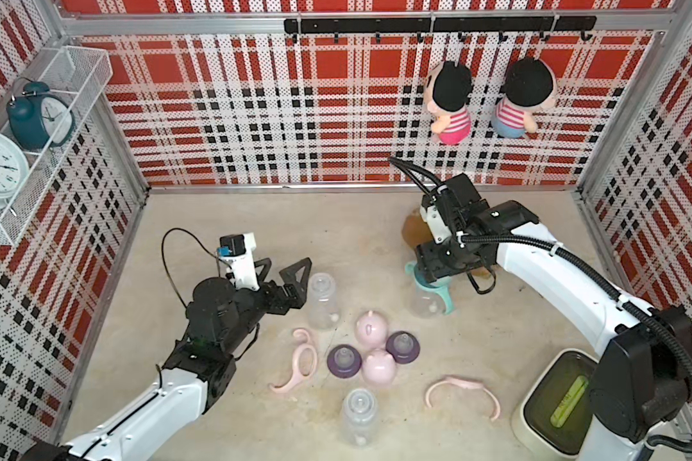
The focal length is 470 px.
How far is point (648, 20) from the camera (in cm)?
90.9
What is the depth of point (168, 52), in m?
0.981
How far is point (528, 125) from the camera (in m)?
0.998
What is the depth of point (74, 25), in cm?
90.5
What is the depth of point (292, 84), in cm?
105.6
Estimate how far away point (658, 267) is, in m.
1.001
